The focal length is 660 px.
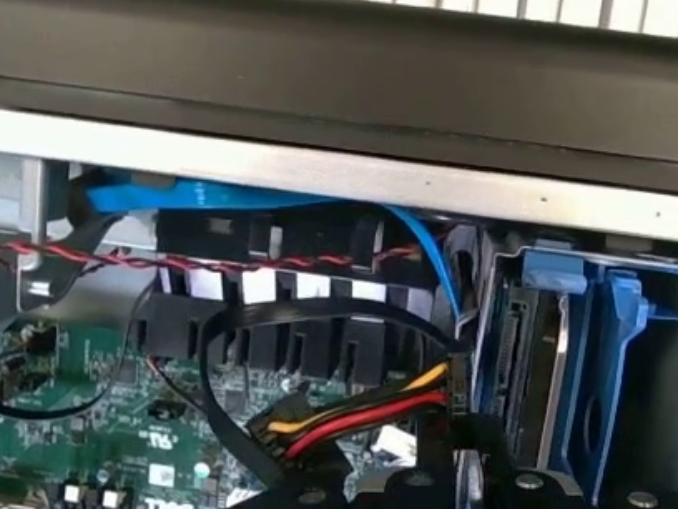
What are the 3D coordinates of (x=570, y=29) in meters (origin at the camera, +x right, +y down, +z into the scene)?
(0.056, -0.054, 0.151)

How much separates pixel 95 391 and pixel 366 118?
255mm

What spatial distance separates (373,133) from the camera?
158 mm

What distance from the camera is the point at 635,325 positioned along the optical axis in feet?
0.57

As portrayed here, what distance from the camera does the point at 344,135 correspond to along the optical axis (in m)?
0.16

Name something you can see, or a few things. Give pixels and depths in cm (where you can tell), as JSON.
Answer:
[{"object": "blue data cable", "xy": [213, 197]}, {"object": "looping black cable", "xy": [213, 405]}, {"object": "disk", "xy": [527, 365], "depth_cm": 17.6}]

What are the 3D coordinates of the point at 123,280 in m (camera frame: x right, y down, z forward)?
(-0.110, 0.013, 0.349)

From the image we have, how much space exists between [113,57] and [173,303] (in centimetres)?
11.1

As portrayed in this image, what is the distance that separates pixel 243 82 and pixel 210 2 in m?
0.02

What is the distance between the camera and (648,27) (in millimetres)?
297

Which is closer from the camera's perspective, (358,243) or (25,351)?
(358,243)

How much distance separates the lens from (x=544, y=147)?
0.15m

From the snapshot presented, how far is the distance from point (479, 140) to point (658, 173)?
1.70 inches

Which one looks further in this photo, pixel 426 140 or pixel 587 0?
pixel 587 0

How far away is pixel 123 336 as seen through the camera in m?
0.34

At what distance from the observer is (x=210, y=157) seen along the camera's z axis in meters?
0.17

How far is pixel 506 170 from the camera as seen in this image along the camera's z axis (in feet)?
0.51

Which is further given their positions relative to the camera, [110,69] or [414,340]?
[414,340]
